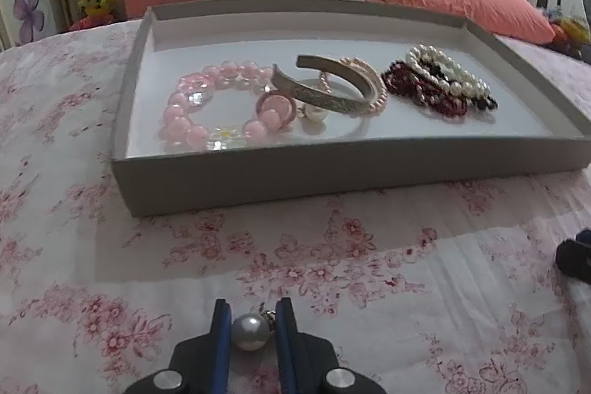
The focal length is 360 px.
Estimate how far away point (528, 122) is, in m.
0.222
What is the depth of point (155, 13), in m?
0.259
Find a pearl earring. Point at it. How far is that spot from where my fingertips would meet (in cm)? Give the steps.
Where the fingertips would meet: at (252, 316), depth ≈ 13.1 cm
Pearl earring: at (249, 331), depth ≈ 11.7 cm
Forward = object depth − fingertip depth = 11.7 − 13.1 = -1.4 cm
Right of the fingertips ≈ -0.1 cm
Down from the fingertips ≈ 0.2 cm
Total distance = √(forward² + right² + down²) = √((-1.4)² + (-0.1)² + 0.2²) = 1.4 cm
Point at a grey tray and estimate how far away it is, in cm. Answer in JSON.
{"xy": [349, 177], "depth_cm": 15.7}
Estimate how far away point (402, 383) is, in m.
0.113
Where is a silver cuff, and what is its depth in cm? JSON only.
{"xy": [317, 95], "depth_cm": 18.4}
